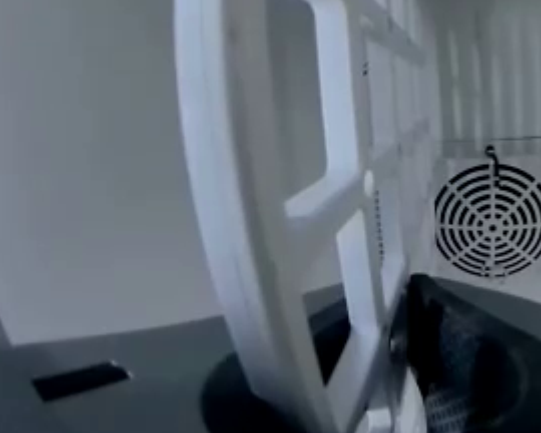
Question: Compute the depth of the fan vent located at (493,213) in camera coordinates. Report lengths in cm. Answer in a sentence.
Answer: Along the camera's viewing axis, the fan vent located at (493,213) is 15.9 cm out.

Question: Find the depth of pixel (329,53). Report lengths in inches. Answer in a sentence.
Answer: From where the picture was taken, pixel (329,53) is about 2.4 in away.

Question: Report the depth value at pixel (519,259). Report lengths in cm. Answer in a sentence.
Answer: In this image, the depth of pixel (519,259) is roughly 16.1 cm.

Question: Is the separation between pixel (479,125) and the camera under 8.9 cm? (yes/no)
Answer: No.

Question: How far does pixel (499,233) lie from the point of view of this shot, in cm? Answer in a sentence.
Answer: The distance from the camera to pixel (499,233) is 16.1 cm.

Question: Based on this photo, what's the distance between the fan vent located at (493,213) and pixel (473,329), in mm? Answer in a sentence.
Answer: Taking depth into account, the fan vent located at (493,213) and pixel (473,329) are 132 mm apart.

